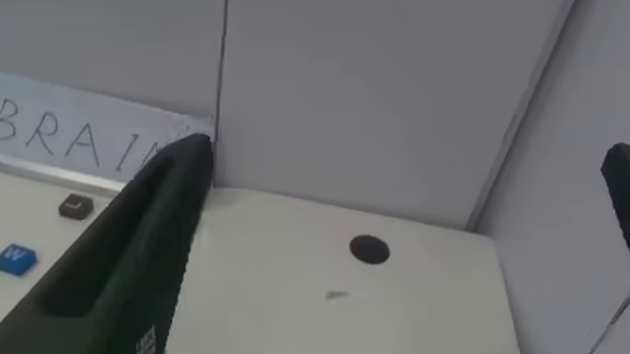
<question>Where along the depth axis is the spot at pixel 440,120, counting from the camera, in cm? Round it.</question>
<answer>around 74 centimetres</answer>
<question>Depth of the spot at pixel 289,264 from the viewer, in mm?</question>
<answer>around 717 millimetres</answer>
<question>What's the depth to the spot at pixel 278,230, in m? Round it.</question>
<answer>around 0.77 metres</answer>
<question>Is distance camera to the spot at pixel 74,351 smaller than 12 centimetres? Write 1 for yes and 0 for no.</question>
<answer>1</answer>
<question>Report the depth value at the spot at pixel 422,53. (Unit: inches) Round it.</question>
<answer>around 27 inches</answer>
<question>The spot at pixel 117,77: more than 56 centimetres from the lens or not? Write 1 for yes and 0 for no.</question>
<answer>1</answer>
